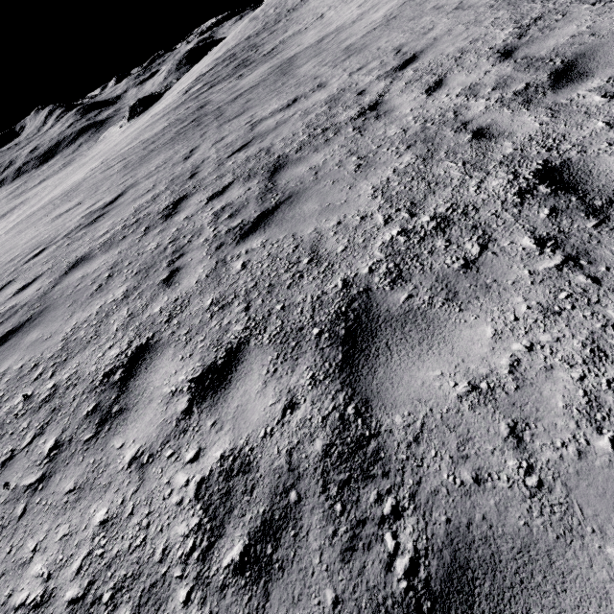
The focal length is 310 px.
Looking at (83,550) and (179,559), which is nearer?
(179,559)

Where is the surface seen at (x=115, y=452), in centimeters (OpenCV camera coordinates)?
(-141, 107, 227)

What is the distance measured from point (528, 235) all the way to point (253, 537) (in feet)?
8.78

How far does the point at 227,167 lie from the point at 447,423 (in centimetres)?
644

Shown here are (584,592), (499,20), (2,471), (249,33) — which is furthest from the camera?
(249,33)

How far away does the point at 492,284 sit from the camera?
83.0 inches

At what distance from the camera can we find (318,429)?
1.84 m

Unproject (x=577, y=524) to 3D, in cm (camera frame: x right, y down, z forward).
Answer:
(105, 85, 120)

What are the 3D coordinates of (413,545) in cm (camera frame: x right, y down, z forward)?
(46, 103, 132)

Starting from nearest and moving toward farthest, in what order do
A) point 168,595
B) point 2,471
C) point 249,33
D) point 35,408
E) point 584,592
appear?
point 584,592 → point 168,595 → point 2,471 → point 35,408 → point 249,33

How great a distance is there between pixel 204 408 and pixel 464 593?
177 centimetres

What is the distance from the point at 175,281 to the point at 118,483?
2.30 meters

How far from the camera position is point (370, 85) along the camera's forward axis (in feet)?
22.1

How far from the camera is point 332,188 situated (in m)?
4.00

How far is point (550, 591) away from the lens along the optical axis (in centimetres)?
110

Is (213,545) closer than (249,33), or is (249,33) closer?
(213,545)

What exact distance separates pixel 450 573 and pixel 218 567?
3.55 ft

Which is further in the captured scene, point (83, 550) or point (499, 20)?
point (499, 20)

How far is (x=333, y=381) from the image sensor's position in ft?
6.65

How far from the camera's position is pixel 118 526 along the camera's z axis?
186cm

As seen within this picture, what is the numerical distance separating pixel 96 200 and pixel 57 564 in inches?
398

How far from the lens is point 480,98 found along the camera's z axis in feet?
13.9

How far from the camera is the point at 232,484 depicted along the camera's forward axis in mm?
1791
